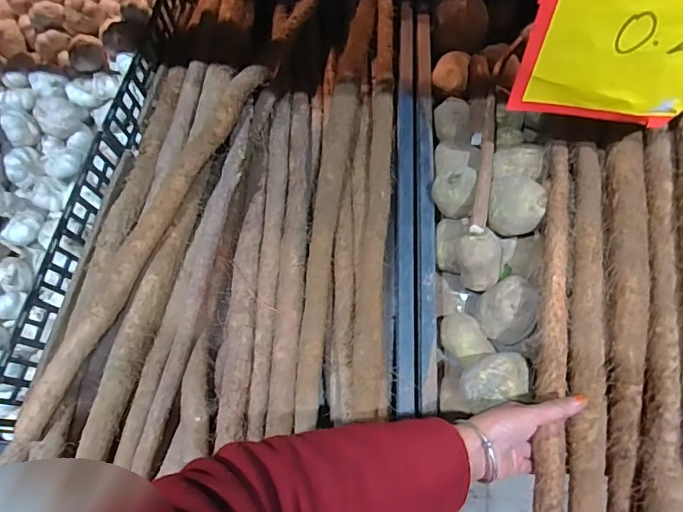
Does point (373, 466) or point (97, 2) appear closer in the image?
point (373, 466)

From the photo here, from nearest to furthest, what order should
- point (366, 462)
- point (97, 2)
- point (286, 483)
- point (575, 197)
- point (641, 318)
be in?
point (286, 483) < point (366, 462) < point (641, 318) < point (575, 197) < point (97, 2)

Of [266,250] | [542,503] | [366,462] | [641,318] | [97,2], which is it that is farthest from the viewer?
[97,2]

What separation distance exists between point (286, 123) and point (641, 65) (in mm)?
467

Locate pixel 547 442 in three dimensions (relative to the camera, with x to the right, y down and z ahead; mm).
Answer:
(208, 190, 479)

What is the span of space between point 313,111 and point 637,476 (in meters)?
0.650

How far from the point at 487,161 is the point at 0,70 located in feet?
2.581

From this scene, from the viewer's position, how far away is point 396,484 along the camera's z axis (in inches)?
14.11

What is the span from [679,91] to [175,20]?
64.8 centimetres

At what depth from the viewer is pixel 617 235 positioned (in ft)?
1.798

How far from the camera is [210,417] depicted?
0.531 meters

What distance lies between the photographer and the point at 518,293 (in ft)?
1.965

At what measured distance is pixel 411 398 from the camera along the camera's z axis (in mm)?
570

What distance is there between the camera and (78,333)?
501mm

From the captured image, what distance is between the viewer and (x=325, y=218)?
0.665m

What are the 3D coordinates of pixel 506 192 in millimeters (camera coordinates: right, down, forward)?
(201, -76, 598)

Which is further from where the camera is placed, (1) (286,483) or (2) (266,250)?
(2) (266,250)

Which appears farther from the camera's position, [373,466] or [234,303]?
[234,303]

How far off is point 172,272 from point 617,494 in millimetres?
545

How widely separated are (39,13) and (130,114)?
0.291 m

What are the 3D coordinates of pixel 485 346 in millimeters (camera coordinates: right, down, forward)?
(189, 122, 629)

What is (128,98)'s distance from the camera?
2.094ft

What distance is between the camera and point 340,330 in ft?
2.050
